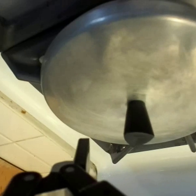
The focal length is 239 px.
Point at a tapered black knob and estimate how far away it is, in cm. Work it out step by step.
Position in the image: (138, 120)
Edge pixels: (128, 100), (141, 144)
Span in pixels = √((141 − 128)² + (144 − 100)²) = 46 px
Physical span ≈ 3.7 cm
Distance from the camera = focal length × physical span ÷ span in pixels = 239 × 3.7 ÷ 46 = 19.2 cm
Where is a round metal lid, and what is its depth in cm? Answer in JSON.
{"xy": [170, 65], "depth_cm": 16.0}
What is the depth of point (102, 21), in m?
0.140
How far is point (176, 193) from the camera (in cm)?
39.0
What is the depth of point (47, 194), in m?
0.110
